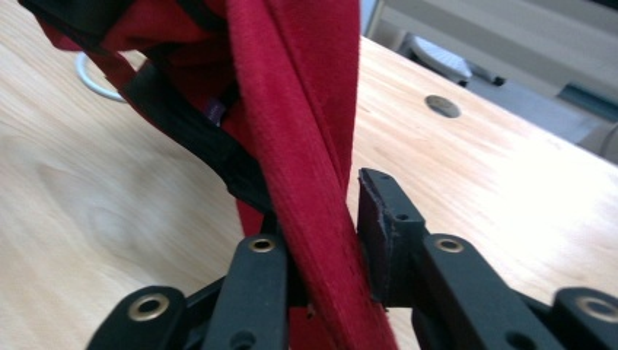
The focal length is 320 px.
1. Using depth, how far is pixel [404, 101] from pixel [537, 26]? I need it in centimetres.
105.8 centimetres
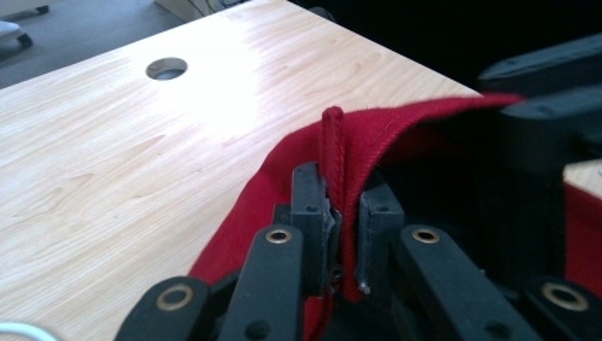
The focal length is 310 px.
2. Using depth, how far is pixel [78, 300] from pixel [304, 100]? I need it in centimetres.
27.1 centimetres
